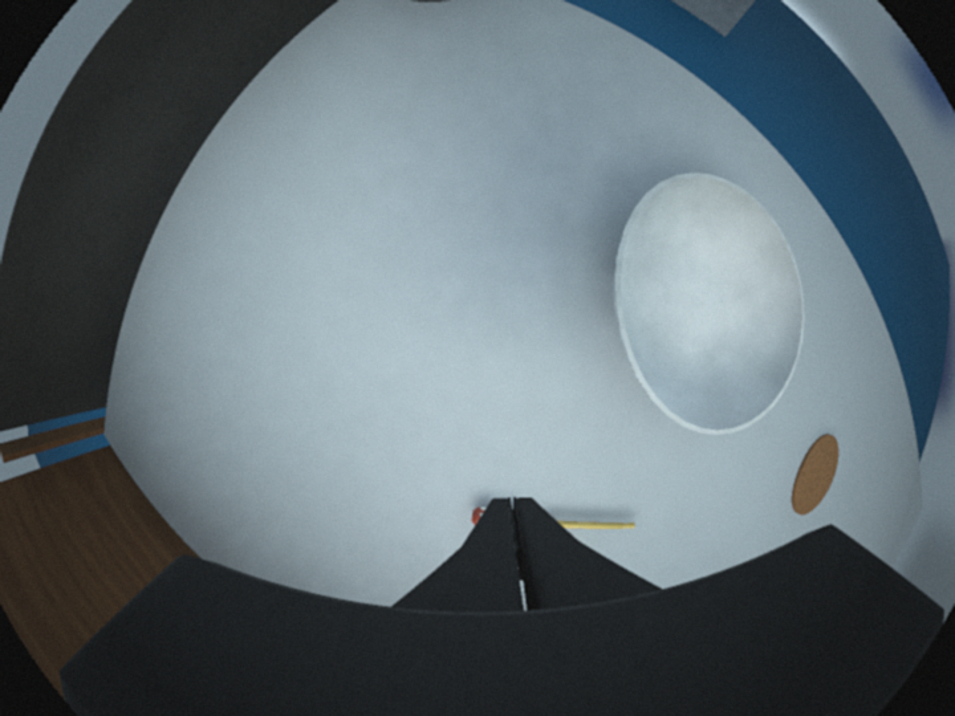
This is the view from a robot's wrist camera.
Q: Give the fingertip-relative position of the bowl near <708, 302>, gripper frame.
A: 15.4 cm to the right, 7.9 cm up, 10.5 cm forward.
Q: For alignment with the coaster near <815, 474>, how should the TCP move sideways and vertically in the tool frame?
A: 34.1 cm to the right, 8.1 cm down.
Q: how far up or down should you move the gripper, in its own frame, to line up on point <242, 116>?
A: 26.6 cm up.
